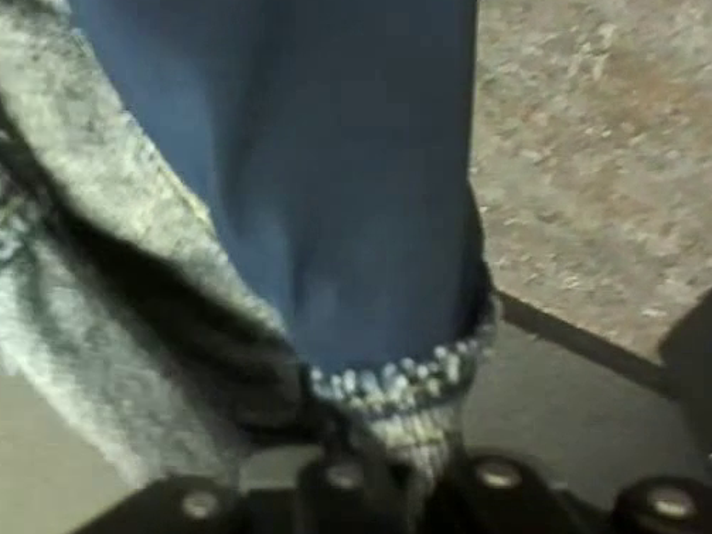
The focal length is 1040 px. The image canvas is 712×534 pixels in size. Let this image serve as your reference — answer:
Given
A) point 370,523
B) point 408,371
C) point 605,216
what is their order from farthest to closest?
point 605,216
point 408,371
point 370,523

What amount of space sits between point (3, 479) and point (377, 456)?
5.354 feet

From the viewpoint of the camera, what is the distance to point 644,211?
4.431 feet

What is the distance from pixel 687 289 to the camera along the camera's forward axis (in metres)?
1.417

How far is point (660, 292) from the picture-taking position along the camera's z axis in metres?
1.419

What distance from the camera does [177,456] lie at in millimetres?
161

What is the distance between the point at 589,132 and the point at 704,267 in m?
0.250

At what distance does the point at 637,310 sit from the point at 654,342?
0.057m

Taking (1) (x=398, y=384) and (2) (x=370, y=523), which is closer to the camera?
(2) (x=370, y=523)

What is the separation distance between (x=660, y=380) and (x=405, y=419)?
1.412 m

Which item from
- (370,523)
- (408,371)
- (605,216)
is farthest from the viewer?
(605,216)

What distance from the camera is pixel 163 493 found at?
0.385 ft

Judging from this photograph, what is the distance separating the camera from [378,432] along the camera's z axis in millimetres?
146

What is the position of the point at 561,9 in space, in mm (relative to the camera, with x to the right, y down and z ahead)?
(216, -279, 1199)

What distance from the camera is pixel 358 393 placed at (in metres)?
0.153

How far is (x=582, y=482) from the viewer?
1615 millimetres

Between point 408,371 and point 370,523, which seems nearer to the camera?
point 370,523

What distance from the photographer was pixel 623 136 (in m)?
1.291

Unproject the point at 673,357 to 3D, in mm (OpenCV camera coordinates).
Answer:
(394, 117, 1416)

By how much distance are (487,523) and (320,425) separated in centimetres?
3.5

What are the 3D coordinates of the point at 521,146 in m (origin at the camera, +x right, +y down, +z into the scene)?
(0.190, -0.142, 1.294)

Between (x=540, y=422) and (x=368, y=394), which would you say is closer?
(x=368, y=394)
